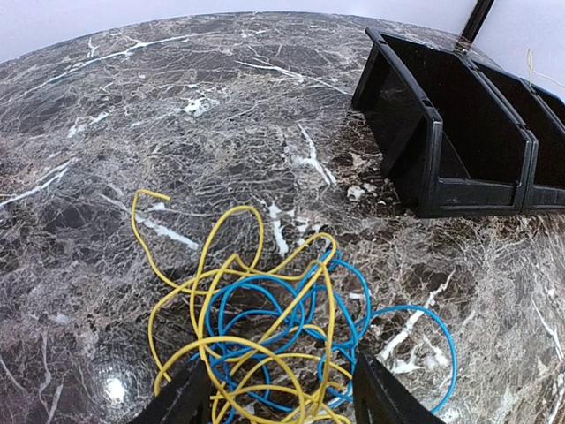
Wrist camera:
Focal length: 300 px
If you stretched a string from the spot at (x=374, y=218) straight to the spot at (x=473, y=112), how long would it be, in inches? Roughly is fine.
6 inches
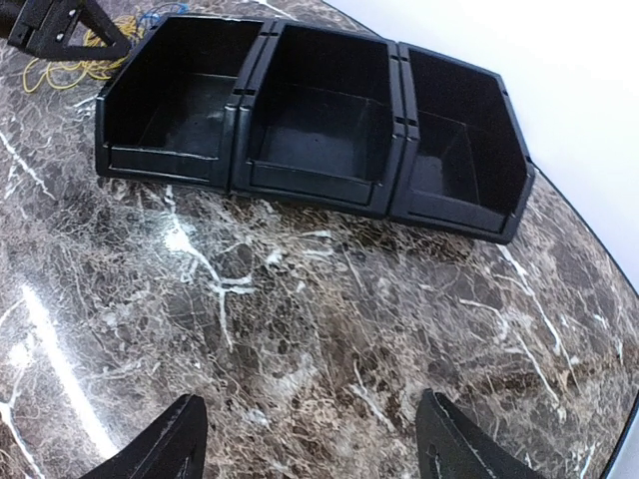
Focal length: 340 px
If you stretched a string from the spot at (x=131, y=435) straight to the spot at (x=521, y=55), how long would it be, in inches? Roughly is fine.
21 inches
